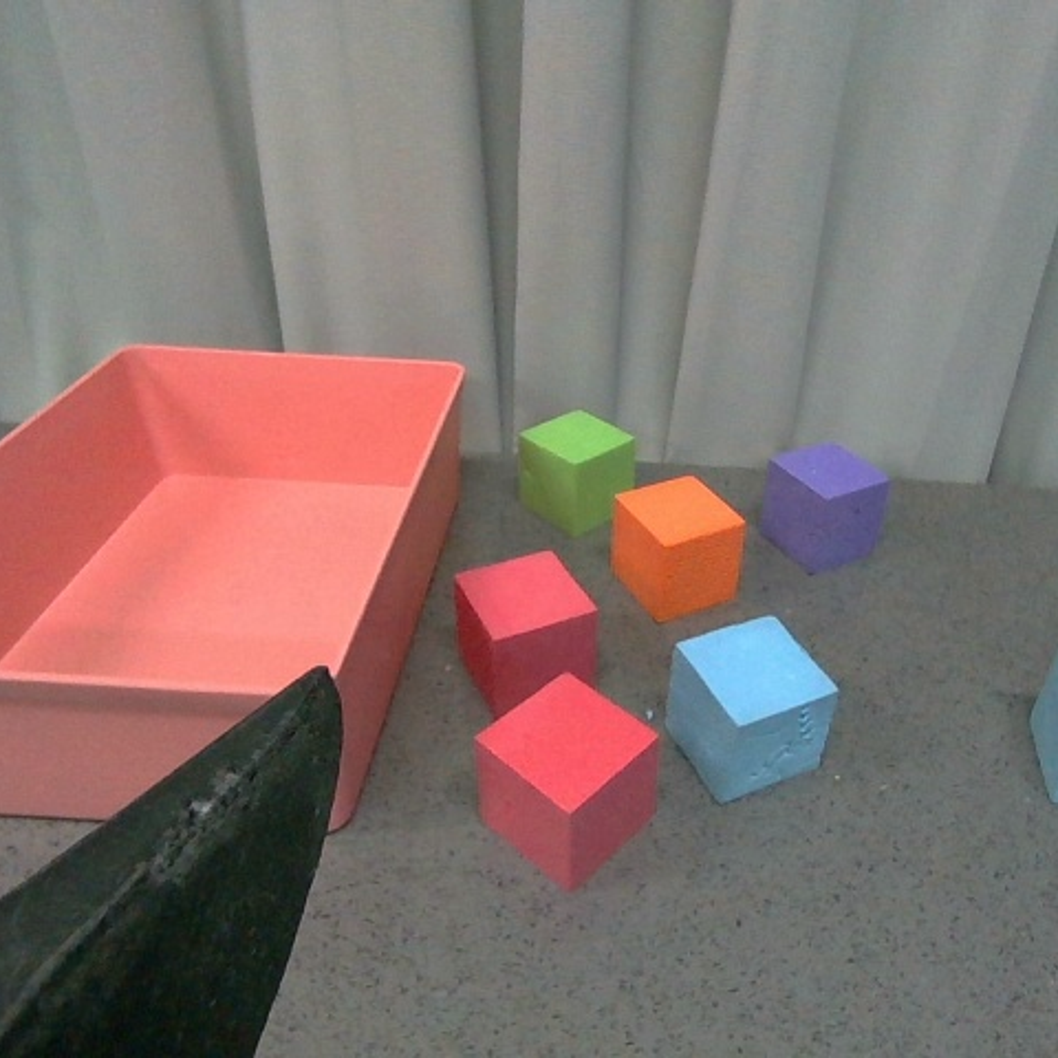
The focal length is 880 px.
Tell me the width of the dented block at (569, 765) in the real world. Answer: 0.079 m
